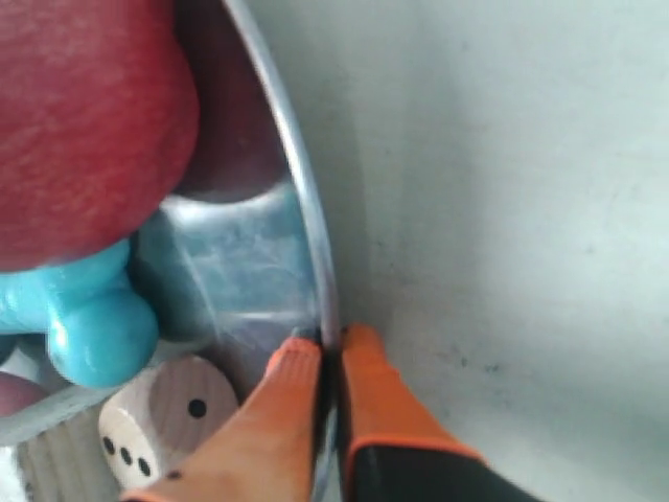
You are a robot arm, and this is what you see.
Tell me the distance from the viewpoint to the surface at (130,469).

13.9cm

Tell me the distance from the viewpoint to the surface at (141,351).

14.4cm

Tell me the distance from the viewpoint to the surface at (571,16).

9.6cm

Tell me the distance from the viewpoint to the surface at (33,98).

9.7cm

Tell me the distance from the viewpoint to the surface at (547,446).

11.4cm

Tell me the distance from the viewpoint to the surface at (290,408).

8.1cm

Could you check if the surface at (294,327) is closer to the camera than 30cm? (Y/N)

Y

